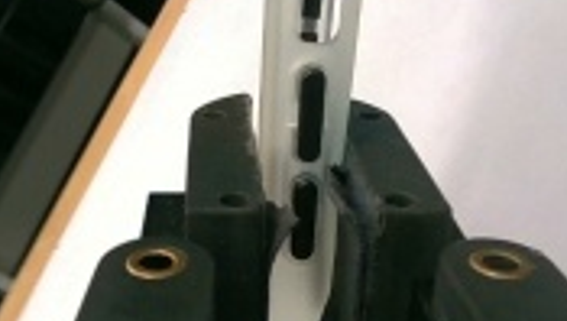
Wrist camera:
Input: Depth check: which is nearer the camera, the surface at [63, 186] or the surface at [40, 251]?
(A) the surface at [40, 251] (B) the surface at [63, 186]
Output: A
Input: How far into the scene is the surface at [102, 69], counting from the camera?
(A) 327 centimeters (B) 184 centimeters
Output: B
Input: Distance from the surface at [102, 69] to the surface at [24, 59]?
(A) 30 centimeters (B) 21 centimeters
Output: B
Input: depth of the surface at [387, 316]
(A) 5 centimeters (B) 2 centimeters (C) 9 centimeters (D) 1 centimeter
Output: C
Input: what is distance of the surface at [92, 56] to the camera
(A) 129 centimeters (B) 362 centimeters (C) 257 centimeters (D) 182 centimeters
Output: D
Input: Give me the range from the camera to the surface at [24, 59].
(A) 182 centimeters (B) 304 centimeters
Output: A
